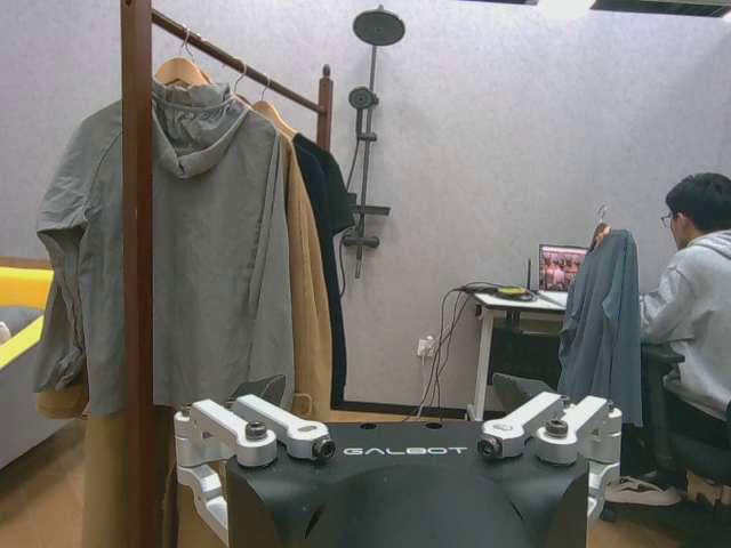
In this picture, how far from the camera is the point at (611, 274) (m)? around 1.474 meters
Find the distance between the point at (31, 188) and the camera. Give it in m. around 2.398 meters
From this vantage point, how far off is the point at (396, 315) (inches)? around 97.2 inches
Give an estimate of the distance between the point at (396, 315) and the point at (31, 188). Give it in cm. around 208.7 centimeters
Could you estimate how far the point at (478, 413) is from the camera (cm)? around 226.3 centimeters
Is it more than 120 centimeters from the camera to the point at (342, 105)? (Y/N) Y
